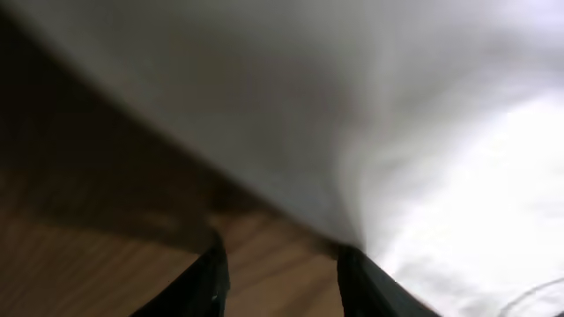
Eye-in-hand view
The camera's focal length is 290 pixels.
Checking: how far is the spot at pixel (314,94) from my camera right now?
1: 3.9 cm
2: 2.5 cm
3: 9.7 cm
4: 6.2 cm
4
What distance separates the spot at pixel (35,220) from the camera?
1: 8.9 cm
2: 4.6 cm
1
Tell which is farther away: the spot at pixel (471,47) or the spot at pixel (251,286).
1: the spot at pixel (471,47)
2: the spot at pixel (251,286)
2
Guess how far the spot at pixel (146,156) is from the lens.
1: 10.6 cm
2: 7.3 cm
2
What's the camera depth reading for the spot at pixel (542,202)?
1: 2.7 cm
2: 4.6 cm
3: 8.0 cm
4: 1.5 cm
3
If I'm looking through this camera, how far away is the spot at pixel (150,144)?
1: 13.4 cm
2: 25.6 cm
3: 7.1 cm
3
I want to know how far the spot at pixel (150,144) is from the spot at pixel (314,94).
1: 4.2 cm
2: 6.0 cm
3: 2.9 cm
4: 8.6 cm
1
